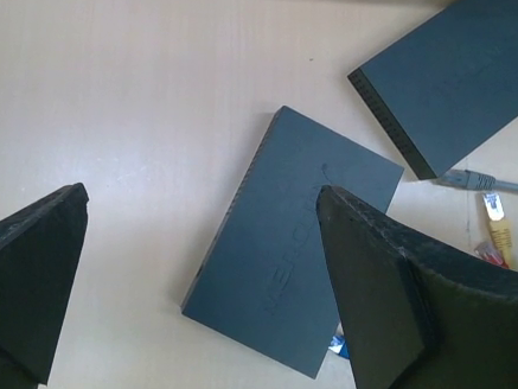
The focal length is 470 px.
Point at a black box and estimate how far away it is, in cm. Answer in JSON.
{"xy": [260, 289], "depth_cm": 30.7}
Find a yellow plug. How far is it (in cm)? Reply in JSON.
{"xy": [499, 228], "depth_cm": 34.9}
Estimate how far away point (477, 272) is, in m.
0.077
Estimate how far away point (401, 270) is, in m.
0.086
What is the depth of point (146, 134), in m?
0.339
